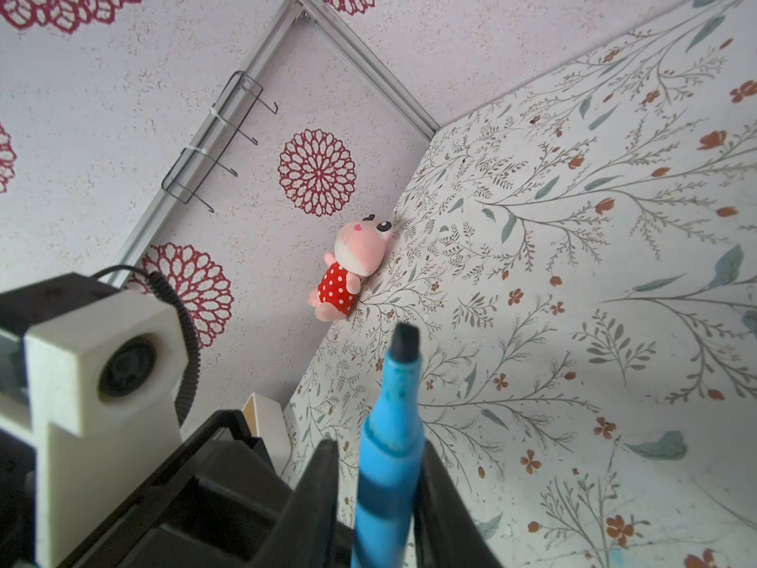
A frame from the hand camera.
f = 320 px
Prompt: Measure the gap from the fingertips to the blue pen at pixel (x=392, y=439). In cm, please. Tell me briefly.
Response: Straight-line range from the fingertips to the blue pen at pixel (x=392, y=439): 3.3 cm.

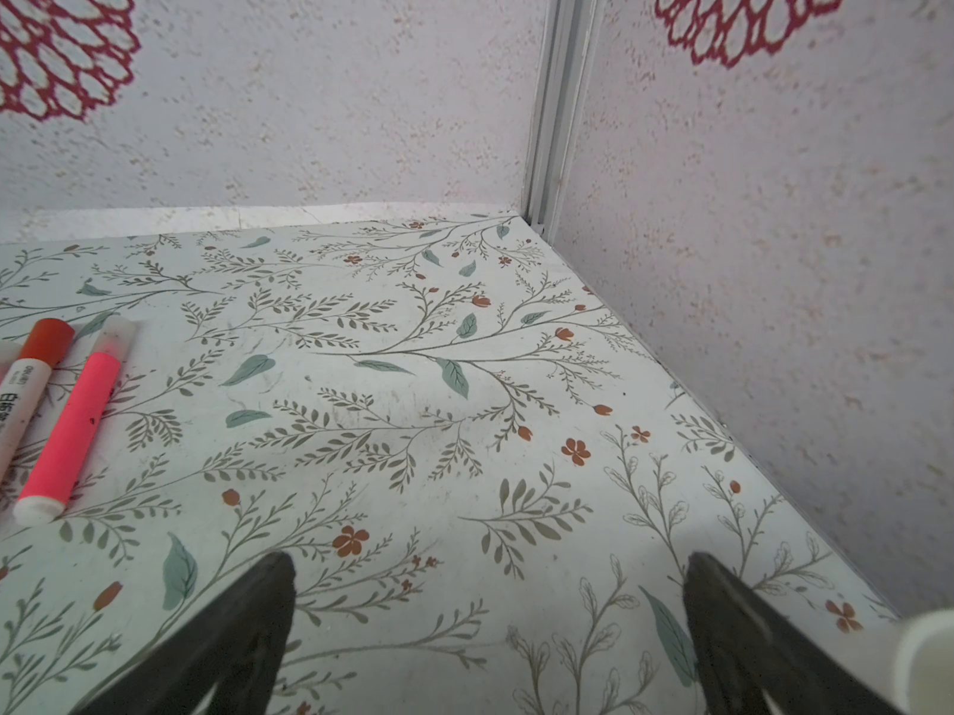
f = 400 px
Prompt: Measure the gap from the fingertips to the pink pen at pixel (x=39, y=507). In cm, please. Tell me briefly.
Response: Straight-line range from the fingertips to the pink pen at pixel (x=39, y=507): 20.9 cm.

